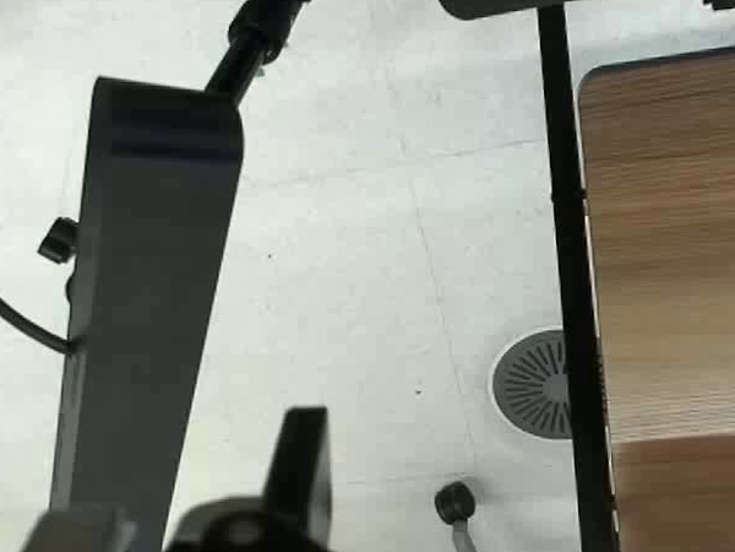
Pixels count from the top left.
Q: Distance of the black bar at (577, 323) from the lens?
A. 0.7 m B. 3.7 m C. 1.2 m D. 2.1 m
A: A
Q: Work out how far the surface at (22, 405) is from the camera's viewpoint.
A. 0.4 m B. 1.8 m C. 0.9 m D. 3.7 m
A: B
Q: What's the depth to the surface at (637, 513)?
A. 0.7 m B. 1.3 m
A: A
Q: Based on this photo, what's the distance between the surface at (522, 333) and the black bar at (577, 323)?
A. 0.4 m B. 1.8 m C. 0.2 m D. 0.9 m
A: D
